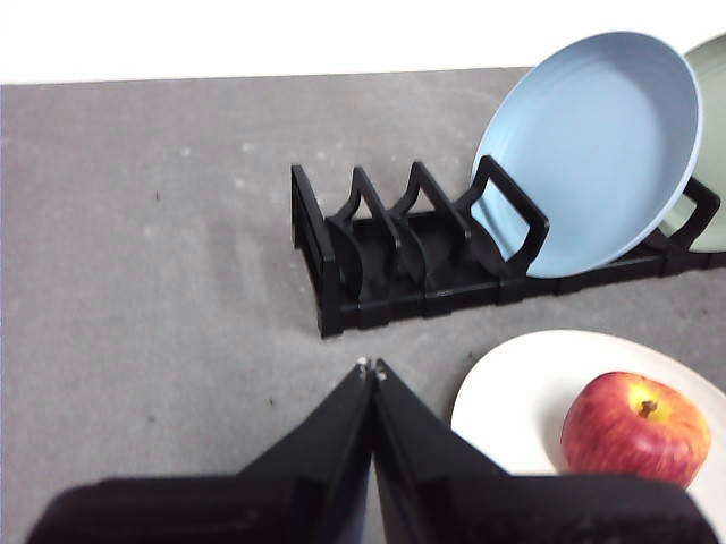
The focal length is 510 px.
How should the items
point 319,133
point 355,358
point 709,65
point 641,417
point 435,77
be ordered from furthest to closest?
point 435,77 → point 319,133 → point 709,65 → point 355,358 → point 641,417

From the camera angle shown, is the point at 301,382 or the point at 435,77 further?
the point at 435,77

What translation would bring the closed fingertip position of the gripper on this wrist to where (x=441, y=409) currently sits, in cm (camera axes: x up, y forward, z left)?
(-6.4, 20.9, -4.7)

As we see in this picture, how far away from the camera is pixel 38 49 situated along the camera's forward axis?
24.06 inches

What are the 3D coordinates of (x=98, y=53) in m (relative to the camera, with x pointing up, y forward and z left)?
(0.268, 0.632, 0.334)

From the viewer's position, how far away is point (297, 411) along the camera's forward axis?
33.0 cm

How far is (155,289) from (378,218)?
0.592 ft

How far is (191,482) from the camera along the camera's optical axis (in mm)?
57

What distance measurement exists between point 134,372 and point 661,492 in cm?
34.5

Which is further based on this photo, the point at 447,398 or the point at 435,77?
the point at 435,77

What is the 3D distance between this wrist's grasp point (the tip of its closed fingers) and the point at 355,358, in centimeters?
23.5

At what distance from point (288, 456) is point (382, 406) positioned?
25mm

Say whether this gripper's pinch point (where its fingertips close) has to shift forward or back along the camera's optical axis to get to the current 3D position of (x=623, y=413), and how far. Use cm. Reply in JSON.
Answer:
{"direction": "forward", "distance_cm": 14.3}

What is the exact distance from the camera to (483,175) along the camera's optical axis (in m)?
0.456

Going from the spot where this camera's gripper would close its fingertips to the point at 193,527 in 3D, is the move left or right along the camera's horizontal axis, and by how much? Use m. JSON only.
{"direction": "left", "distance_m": 0.018}

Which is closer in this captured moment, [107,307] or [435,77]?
[107,307]

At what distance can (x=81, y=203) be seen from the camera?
0.468 m

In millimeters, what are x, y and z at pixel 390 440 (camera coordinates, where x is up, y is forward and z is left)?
(-30, 92, -3)

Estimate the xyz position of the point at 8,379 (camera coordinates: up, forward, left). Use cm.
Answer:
(-6.8, 33.0, 23.2)

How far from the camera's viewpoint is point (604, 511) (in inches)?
2.07

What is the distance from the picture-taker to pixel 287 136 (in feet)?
1.931

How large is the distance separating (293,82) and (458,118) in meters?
0.229

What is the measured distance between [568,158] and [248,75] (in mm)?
461

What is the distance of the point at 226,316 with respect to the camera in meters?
0.383

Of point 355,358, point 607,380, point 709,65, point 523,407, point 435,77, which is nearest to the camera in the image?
point 607,380

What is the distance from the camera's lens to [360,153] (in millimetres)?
574

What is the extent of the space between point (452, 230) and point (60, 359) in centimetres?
28.4
